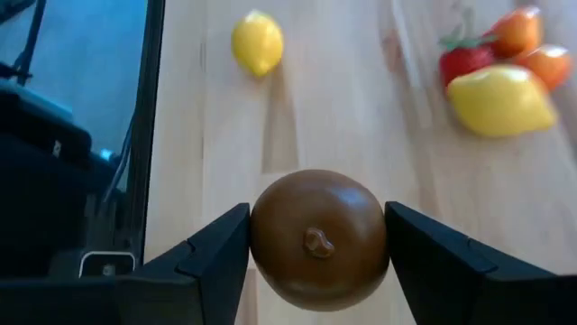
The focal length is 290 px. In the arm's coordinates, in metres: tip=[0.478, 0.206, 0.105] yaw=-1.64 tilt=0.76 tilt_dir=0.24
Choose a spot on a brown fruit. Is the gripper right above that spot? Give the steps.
Brown fruit: pixel (317, 219)
Where the gripper would land: (322, 211)
Offset right in the image ≈ 0.003 m
Offset up in the image ≈ -0.007 m
Image right, in the arm's axes = (cos(yaw), sin(yaw)) = (cos(-1.64), sin(-1.64)) = (-0.069, -0.998)
Image up, in the arm's axes = (-sin(yaw), cos(yaw)) = (0.998, -0.069)
Move = offset right · image right + offset up · image up = 0.003 · (-0.069, -0.998) + (-0.007) · (0.998, -0.069) = (-0.007, -0.003) m
New position = tip + move = (0.478, 0.206) + (-0.007, -0.003) = (0.471, 0.203) m
Length of the move = √((-0.007)² + (-0.003)²) = 0.008 m
Lined up (within 0.02 m)? 0.008 < 0.02, so yes
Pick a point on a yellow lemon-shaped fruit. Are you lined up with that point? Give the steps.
Yellow lemon-shaped fruit: pixel (498, 96)
Where the gripper would land: (322, 211)
Offset right in the image ≈ 0.097 m
Offset up in the image ≈ 0.079 m
Image right, in the arm's axes = (cos(yaw), sin(yaw)) = (cos(-1.64), sin(-1.64)) = (-0.069, -0.998)
Image up, in the arm's axes = (-sin(yaw), cos(yaw)) = (0.998, -0.069)
Move = offset right · image right + offset up · image up = 0.097 · (-0.069, -0.998) + 0.079 · (0.998, -0.069) = (0.072, -0.102) m
New position = tip + move = (0.478, 0.206) + (0.072, -0.102) = (0.550, 0.104) m
Length of the move = √(0.072² + (-0.102)²) = 0.125 m
Lined up (within 0.02 m)? 0.125 ≥ 0.02, so no
